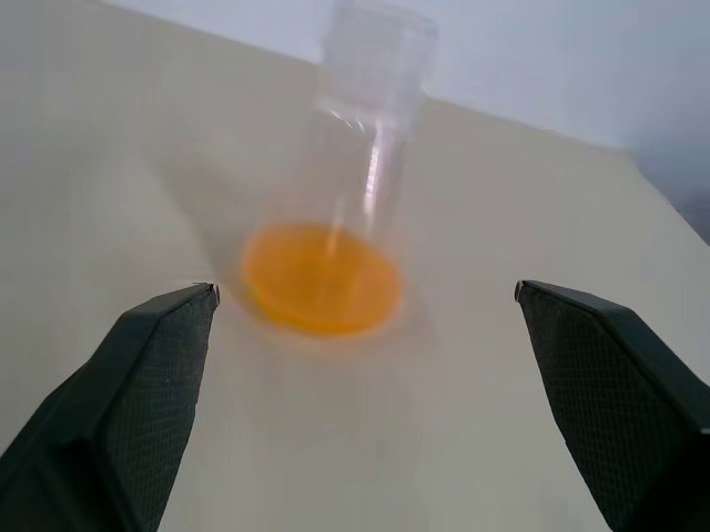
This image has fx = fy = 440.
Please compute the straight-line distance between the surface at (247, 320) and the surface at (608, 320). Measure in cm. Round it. around 20 cm
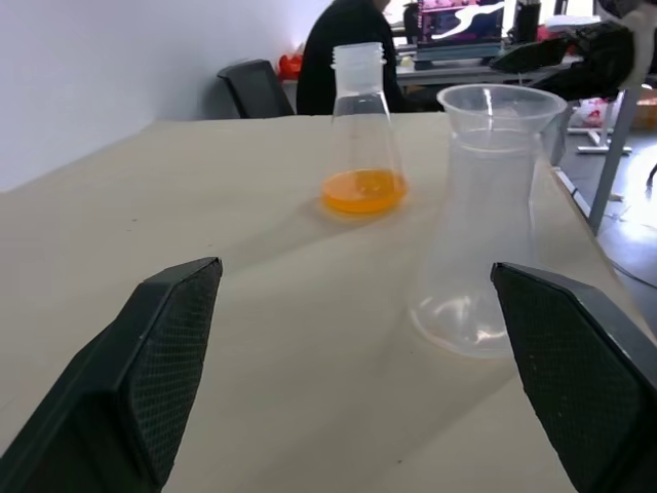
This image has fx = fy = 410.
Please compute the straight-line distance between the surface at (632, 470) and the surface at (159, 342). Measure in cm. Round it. around 7 cm
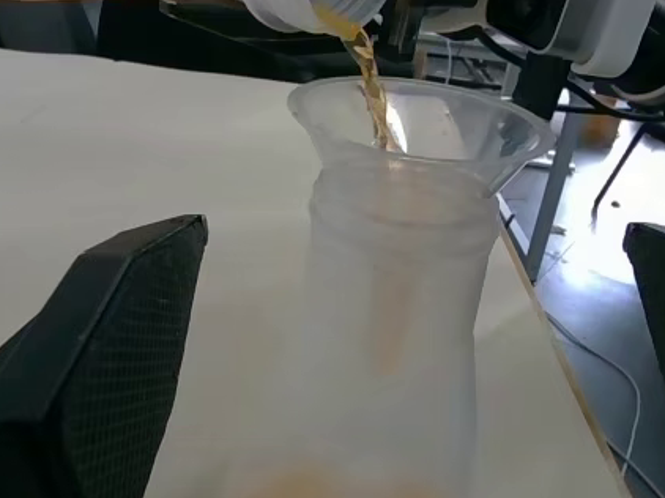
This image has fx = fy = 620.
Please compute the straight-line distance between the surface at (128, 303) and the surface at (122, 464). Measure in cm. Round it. around 2 cm
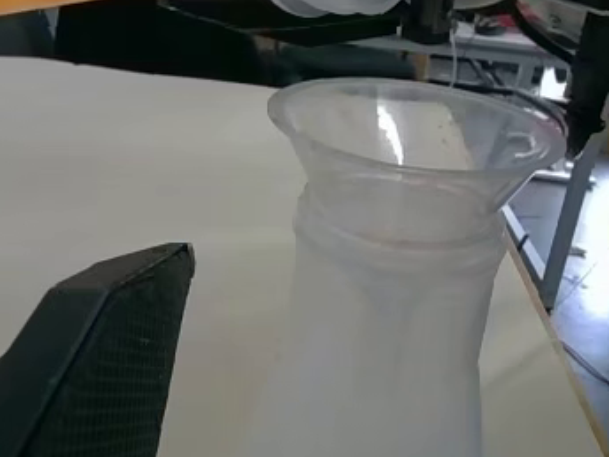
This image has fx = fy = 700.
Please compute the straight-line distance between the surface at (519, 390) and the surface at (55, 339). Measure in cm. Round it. around 30 cm
